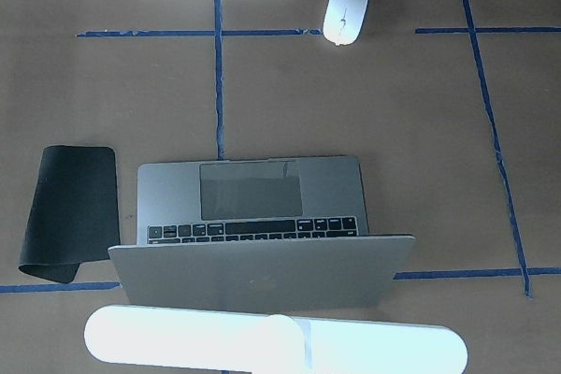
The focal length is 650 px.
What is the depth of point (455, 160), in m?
0.92
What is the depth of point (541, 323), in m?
0.83
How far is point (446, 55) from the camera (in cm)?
100.5
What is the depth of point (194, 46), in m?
0.98
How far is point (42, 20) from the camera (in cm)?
99.3
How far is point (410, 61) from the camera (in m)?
0.99
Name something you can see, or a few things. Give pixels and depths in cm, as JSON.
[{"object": "white computer mouse", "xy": [347, 7], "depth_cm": 100.1}]
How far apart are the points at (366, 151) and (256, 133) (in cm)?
16.0
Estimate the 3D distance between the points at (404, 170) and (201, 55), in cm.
34.8
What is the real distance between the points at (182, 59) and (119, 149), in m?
0.17
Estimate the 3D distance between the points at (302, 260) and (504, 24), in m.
0.60
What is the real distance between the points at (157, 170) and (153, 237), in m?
0.10
